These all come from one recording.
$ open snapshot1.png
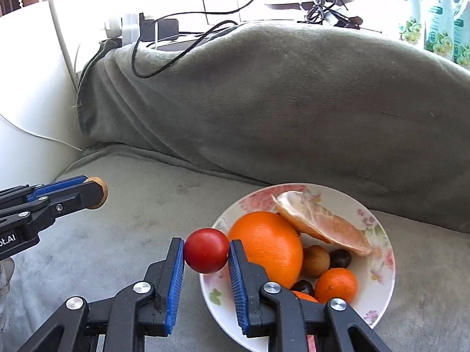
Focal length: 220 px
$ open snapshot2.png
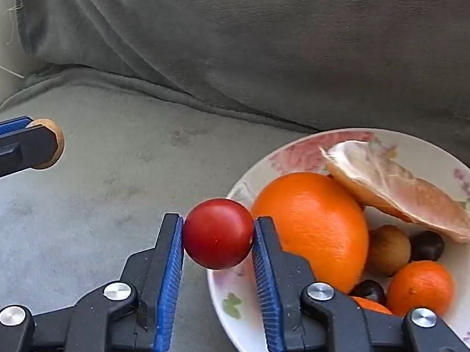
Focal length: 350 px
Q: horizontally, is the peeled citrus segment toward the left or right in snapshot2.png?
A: right
